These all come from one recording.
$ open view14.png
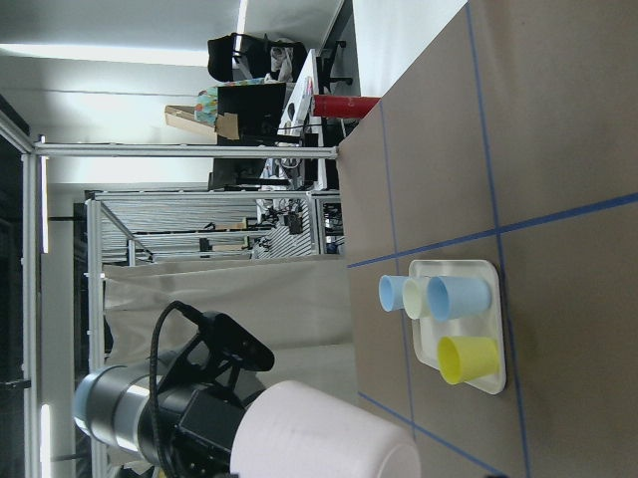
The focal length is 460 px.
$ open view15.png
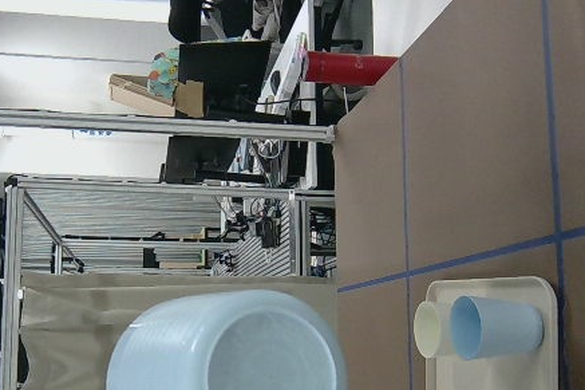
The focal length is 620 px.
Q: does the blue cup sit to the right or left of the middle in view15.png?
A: right
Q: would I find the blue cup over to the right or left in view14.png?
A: right
